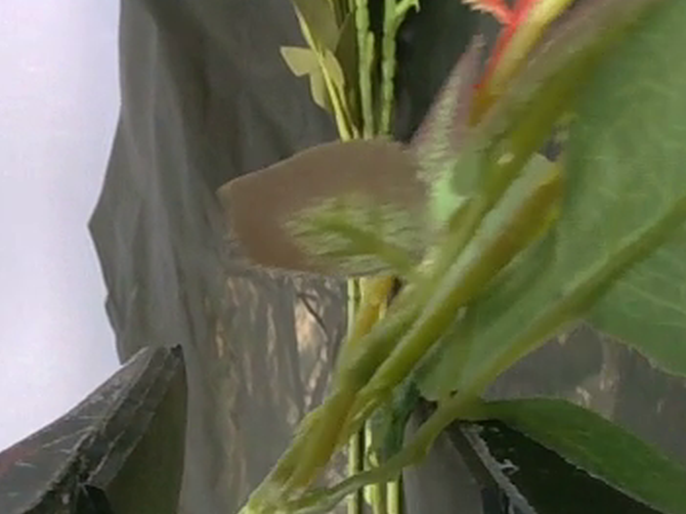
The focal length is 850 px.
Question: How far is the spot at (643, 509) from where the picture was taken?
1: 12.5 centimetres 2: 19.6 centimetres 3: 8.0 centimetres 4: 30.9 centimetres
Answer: 3

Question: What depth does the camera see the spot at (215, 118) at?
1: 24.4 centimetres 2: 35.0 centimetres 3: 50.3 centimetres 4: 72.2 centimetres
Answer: 3

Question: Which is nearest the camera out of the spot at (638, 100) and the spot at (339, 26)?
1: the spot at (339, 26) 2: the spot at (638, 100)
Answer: 2

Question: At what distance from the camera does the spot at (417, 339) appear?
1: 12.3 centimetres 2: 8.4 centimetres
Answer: 1

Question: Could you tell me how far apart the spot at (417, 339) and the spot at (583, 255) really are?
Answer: 2.7 centimetres

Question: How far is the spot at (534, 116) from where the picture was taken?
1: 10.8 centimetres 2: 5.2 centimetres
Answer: 1

